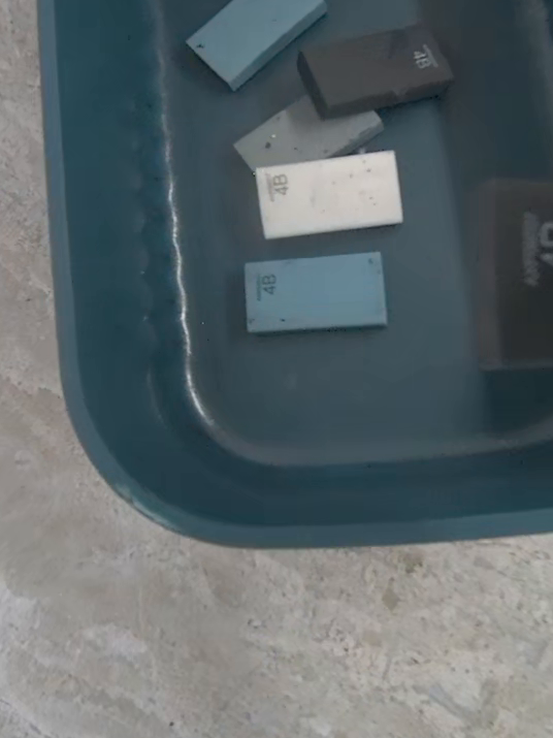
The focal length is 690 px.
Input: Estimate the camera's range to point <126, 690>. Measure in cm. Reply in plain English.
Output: Around 25.1 cm.
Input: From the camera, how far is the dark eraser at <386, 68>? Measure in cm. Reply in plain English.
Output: The depth is 22.6 cm.
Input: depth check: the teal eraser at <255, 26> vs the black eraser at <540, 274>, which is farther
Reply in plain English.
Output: The teal eraser is further away.
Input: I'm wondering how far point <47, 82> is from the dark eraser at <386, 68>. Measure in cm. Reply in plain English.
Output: Looks like 10.5 cm.
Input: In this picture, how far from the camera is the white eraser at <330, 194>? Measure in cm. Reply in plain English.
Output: 22.8 cm, roughly.
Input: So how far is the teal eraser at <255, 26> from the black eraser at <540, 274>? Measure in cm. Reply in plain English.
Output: 19.1 cm or so.
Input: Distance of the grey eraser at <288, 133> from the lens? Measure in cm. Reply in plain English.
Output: Estimated at 23.6 cm.
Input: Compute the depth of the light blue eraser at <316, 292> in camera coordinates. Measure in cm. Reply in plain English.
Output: That's 23.3 cm.
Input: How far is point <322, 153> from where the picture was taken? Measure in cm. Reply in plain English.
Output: Approximately 23.4 cm.
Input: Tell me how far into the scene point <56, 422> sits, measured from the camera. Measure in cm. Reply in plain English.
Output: About 25.8 cm from the camera.
